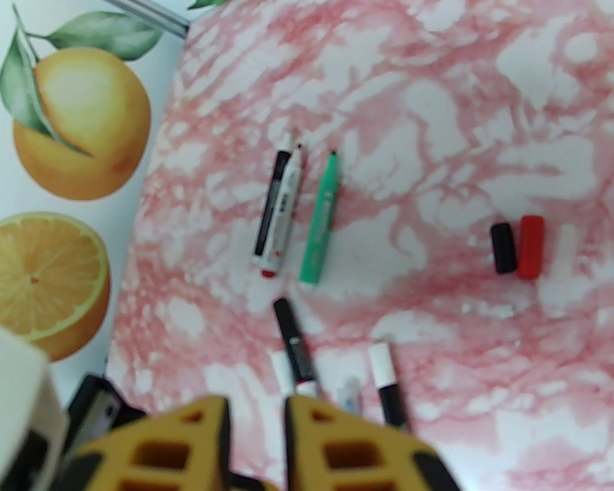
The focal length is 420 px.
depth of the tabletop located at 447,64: 0.303 m.
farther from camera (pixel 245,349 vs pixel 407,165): Pixel 245,349.
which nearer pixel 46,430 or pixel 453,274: Pixel 46,430.
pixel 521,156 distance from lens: 0.253 m.
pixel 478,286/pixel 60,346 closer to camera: Pixel 478,286.
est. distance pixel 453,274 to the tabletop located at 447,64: 0.168 m.
